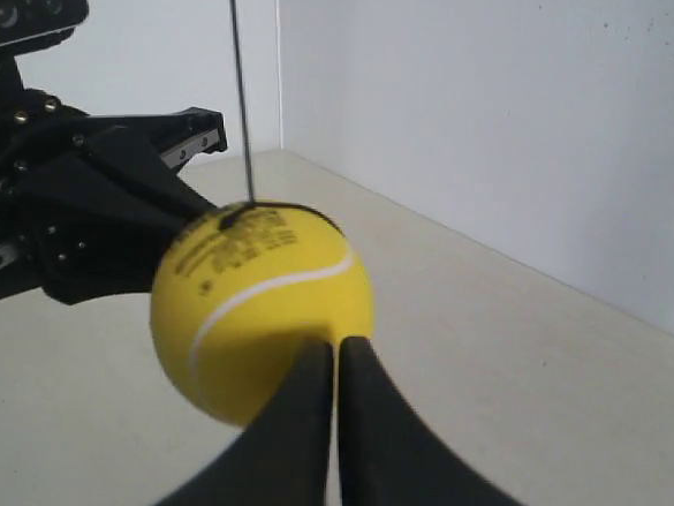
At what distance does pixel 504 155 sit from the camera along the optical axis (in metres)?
0.644

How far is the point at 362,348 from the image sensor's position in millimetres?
109

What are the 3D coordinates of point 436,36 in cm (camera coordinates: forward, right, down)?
(67.0, 11.9, -26.0)

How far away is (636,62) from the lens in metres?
0.500

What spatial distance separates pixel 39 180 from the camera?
0.623 ft

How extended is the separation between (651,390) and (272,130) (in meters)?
0.728

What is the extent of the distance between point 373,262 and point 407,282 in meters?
0.058

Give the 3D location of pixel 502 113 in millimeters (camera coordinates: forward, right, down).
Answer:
(628, 185, -156)

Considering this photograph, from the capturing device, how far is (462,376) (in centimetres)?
49.3

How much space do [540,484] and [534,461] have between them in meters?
0.019

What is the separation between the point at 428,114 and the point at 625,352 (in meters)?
0.360

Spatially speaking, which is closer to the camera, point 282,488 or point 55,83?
point 282,488

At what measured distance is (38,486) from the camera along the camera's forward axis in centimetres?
39.0

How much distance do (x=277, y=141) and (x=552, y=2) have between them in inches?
22.64

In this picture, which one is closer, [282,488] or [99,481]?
[282,488]

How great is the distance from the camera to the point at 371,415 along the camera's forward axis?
0.085m

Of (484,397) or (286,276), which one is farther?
(484,397)

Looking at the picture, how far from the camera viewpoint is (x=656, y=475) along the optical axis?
405 millimetres

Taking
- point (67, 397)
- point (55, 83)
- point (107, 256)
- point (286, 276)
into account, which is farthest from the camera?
point (55, 83)

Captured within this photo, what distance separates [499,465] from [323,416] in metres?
0.367

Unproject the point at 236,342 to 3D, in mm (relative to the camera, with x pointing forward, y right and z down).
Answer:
(115, -20, 18)

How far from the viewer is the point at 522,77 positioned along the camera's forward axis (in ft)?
1.953

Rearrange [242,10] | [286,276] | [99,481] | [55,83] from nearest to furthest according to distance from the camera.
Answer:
1. [286,276]
2. [99,481]
3. [55,83]
4. [242,10]
